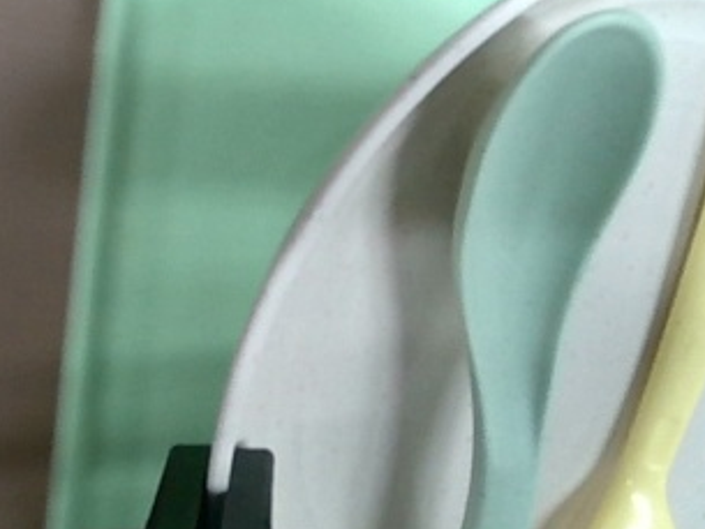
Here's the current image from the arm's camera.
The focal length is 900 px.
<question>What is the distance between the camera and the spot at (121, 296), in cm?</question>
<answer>23.3 centimeters</answer>
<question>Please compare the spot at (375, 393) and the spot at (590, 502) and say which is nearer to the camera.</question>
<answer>The spot at (375, 393)</answer>
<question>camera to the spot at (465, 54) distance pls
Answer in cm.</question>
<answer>15.6 centimeters</answer>
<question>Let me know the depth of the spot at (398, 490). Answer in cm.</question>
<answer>21.1 centimeters</answer>
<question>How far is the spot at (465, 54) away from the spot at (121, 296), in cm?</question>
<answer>12.0 centimeters</answer>
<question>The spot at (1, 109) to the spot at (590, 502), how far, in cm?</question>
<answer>17.6 centimeters</answer>
